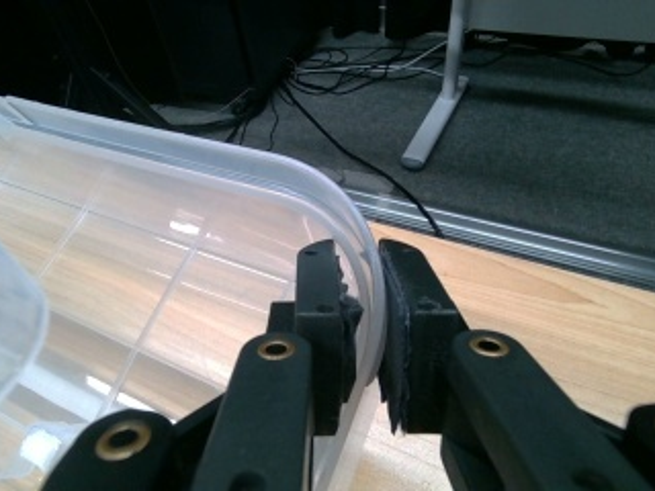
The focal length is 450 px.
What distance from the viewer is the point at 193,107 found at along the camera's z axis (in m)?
1.702

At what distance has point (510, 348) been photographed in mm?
71

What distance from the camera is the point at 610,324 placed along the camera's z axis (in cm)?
23.5

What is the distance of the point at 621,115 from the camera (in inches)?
55.38

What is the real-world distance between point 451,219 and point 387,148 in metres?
0.367

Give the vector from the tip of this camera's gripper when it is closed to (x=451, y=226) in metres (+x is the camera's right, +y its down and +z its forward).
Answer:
(0.322, -0.060, 1.076)

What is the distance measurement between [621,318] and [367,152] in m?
1.246

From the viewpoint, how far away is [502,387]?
0.203 feet

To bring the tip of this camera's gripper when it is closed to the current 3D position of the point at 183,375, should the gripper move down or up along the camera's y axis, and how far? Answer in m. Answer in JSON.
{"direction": "down", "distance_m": 0.060}

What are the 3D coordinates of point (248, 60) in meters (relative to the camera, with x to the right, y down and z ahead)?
(-0.267, -0.627, 1.498)

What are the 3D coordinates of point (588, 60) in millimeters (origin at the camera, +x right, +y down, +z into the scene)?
(954, -678, 1631)

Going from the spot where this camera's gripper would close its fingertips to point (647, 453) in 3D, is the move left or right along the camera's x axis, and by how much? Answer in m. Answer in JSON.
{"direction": "right", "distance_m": 0.032}

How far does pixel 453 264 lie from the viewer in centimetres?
26.8

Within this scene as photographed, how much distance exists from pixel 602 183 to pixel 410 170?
52.5 centimetres

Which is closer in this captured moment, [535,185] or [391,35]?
[535,185]

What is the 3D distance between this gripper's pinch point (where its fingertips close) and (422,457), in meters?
0.128

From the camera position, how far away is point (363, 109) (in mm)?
1596

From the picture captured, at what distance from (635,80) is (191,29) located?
1.504 metres

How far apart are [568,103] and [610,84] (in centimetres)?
19.0

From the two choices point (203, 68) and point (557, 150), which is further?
point (203, 68)

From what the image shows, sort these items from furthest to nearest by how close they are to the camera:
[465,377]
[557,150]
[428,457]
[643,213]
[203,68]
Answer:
[203,68]
[557,150]
[643,213]
[428,457]
[465,377]

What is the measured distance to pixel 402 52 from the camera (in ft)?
5.963

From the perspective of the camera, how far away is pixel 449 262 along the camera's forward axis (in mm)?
269

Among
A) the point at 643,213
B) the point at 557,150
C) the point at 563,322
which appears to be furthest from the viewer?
the point at 557,150

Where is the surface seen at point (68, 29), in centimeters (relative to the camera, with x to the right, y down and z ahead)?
(-75.0, -62.6, 126.6)

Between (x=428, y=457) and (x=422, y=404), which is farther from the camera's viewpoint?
(x=428, y=457)

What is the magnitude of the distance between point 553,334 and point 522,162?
3.972ft
